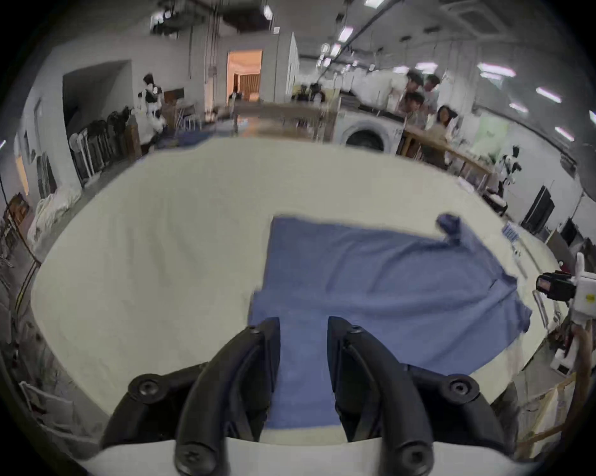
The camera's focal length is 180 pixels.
Check: the spot at (x=275, y=185) nearer than 100 cm to camera? Format: JSON Answer: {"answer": true}
What is the distance between the camera and the spot at (x=348, y=110) (centimeters)? Format: JSON Answer: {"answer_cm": 111.7}
Does the spot at (x=275, y=206) sit beyond the 80 cm mark from the camera? Format: JSON Answer: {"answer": false}
Range to the spot at (x=183, y=143) (centimeters)? Format: JSON Answer: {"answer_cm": 66.8}
